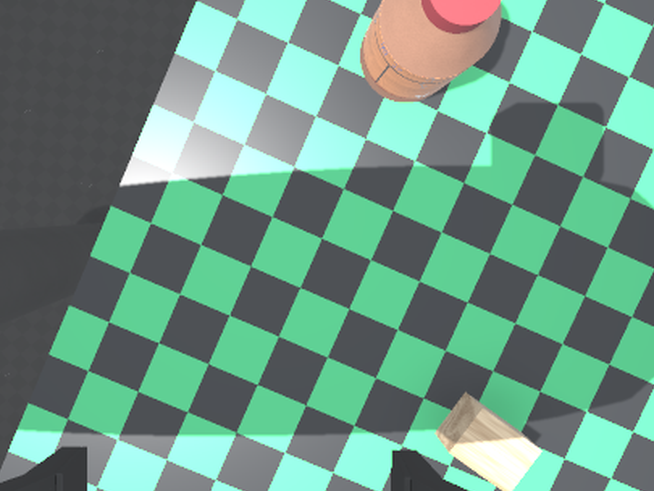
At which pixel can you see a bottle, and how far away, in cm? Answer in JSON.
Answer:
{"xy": [433, 23], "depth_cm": 28.7}

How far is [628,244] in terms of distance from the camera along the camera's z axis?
41.2cm

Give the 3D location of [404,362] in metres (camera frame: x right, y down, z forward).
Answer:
(0.045, 0.069, 0.405)

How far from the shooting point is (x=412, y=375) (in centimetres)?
40.5

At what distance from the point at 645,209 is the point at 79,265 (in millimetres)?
606

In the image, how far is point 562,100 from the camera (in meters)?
0.40

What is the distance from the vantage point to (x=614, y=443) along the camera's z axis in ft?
1.37

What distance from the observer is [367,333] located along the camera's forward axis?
0.40 meters

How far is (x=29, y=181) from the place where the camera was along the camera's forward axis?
1.12 metres

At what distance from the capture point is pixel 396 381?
0.41 m

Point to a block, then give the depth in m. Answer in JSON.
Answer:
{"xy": [486, 443], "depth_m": 0.376}

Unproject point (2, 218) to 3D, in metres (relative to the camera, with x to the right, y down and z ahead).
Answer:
(-0.536, -0.044, 1.117)

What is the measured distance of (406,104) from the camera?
1.303ft

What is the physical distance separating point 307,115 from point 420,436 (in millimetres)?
199
